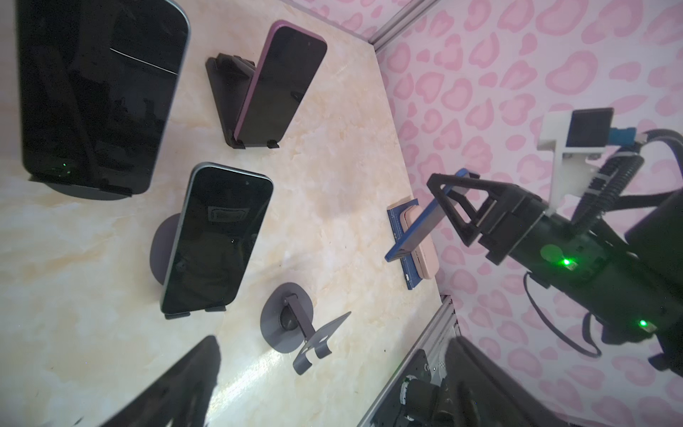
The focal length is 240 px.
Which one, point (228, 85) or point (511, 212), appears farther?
point (228, 85)

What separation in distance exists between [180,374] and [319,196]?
35.6 centimetres

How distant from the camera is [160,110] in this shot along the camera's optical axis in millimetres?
172

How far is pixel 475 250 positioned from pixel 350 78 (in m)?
0.531

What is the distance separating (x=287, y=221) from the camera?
0.366m

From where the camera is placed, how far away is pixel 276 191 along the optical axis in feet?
1.185

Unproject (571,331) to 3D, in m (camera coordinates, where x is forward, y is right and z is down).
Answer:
(0.549, 0.552, 0.254)

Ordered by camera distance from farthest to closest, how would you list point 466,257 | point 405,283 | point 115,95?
point 466,257 → point 405,283 → point 115,95

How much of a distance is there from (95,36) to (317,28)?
0.468 meters

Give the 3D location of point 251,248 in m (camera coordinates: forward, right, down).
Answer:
(0.249, -0.085, 0.034)

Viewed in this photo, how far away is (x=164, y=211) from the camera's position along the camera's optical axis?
260 mm

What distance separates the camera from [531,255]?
0.227 metres

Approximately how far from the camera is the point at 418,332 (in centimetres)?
56.2

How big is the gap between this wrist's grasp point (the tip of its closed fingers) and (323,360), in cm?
31.8

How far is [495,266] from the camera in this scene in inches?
24.61

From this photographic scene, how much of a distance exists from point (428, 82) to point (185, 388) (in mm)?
748

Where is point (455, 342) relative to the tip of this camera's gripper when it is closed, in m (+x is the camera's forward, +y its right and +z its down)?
(-0.005, 0.047, -0.006)

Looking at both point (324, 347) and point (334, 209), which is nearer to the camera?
point (324, 347)

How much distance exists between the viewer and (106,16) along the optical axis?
131 mm

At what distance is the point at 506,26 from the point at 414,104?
23.5 centimetres

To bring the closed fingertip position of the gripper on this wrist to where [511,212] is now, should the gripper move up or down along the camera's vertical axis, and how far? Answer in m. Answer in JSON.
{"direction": "up", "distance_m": 0.052}

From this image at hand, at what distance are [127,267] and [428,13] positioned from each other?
780 millimetres

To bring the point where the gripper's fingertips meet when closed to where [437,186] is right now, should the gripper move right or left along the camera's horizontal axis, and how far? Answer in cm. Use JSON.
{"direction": "right", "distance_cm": 11.8}

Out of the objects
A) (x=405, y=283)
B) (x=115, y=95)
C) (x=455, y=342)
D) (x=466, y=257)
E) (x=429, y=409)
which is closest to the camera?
(x=455, y=342)

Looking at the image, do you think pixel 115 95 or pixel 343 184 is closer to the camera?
pixel 115 95

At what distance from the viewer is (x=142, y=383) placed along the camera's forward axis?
8.82 inches

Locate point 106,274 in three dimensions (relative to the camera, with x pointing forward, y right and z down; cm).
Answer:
(22.1, -20.9, 5.3)
